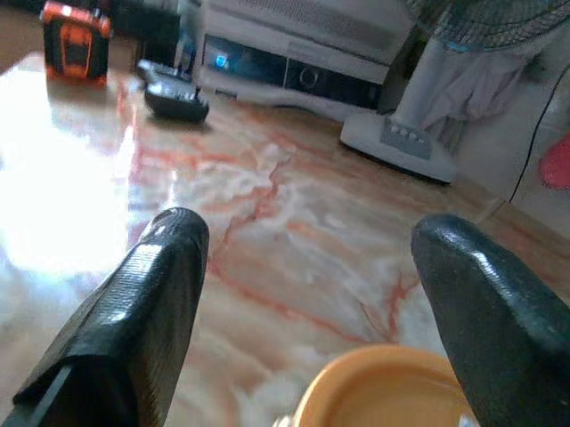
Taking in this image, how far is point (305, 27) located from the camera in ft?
2.703

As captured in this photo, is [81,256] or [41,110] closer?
[81,256]

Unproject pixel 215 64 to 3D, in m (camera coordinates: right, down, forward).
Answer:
(-0.170, -0.348, 0.838)

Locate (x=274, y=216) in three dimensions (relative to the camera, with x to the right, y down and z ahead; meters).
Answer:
(-0.014, 0.003, 0.357)

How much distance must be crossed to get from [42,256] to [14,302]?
39 millimetres

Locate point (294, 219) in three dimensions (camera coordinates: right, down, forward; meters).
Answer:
(0.006, 0.006, 0.366)

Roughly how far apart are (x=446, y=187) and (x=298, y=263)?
49.1 centimetres

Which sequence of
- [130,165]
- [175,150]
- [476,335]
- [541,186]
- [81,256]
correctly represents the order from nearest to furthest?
[476,335]
[81,256]
[130,165]
[175,150]
[541,186]

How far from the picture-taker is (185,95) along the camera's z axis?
0.502 metres

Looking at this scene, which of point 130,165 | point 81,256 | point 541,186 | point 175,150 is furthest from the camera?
point 541,186

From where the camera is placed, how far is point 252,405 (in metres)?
0.180

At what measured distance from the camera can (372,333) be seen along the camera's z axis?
10.13 inches

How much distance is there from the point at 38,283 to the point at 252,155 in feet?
1.029

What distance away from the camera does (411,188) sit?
60.2 cm

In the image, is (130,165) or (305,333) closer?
(305,333)

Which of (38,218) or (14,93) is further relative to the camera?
(14,93)

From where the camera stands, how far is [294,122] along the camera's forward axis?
70.4 cm

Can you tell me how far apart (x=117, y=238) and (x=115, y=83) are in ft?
1.396

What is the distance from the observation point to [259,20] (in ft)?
2.605

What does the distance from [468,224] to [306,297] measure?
19.0 cm

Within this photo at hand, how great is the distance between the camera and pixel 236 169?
0.425 m

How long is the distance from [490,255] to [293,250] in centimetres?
24.4

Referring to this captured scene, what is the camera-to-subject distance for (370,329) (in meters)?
0.260
